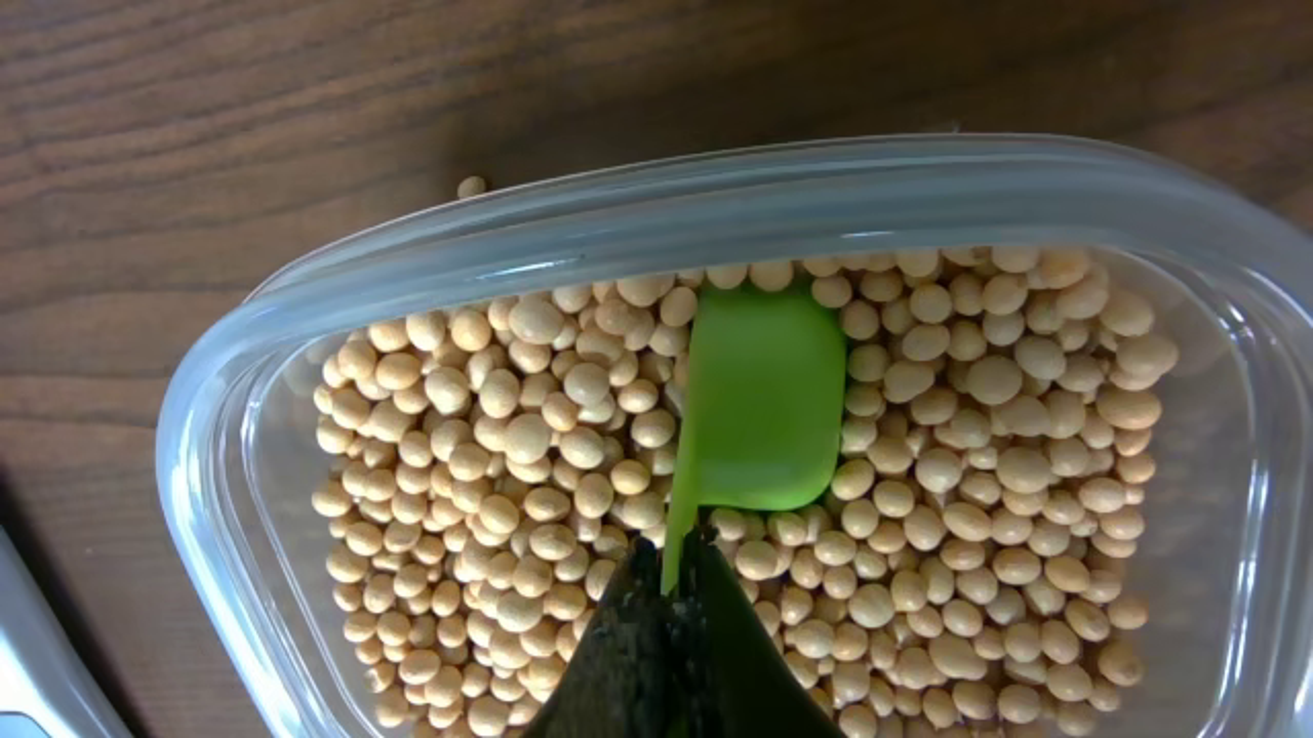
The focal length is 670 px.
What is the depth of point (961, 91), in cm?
12.8
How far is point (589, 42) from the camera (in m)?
0.136
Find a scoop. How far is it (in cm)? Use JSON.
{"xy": [768, 355], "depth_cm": 10.1}
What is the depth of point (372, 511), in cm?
11.9
